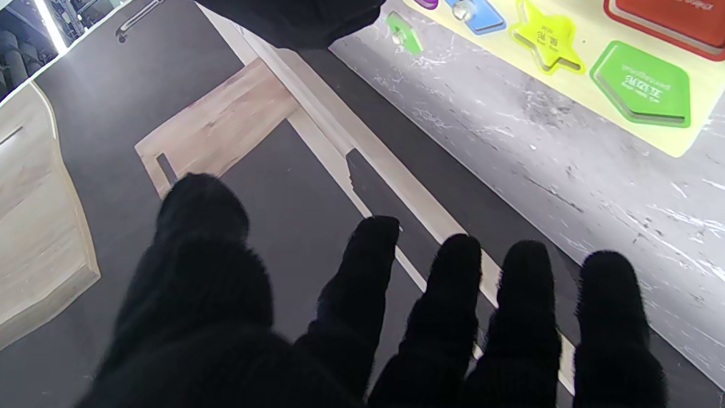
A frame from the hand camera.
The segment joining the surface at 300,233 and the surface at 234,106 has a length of 31.4 cm.
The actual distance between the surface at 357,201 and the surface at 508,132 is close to 31.7 cm.
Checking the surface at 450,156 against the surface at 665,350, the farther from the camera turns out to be the surface at 450,156.
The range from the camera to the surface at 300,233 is 64.2 cm.
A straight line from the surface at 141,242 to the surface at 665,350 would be 81.2 cm long.
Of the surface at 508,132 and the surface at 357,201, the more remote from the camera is the surface at 357,201.
